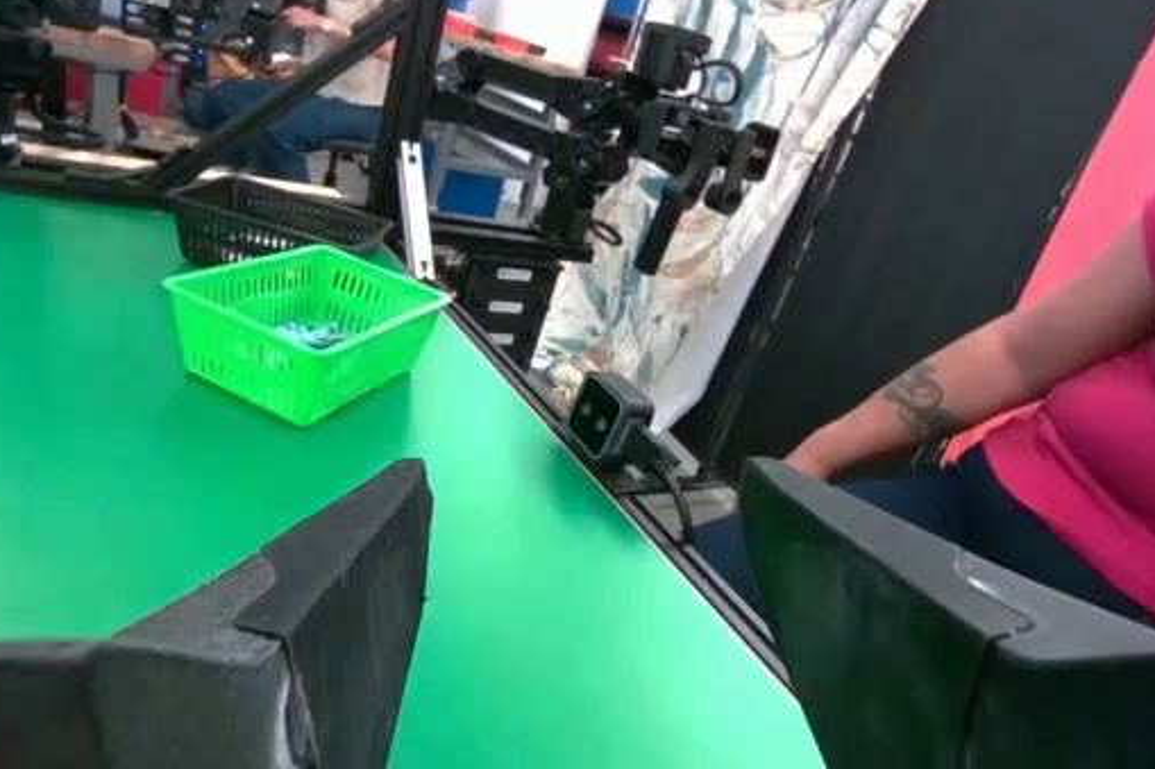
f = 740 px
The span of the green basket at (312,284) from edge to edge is 175mm.
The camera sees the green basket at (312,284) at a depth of 557mm.
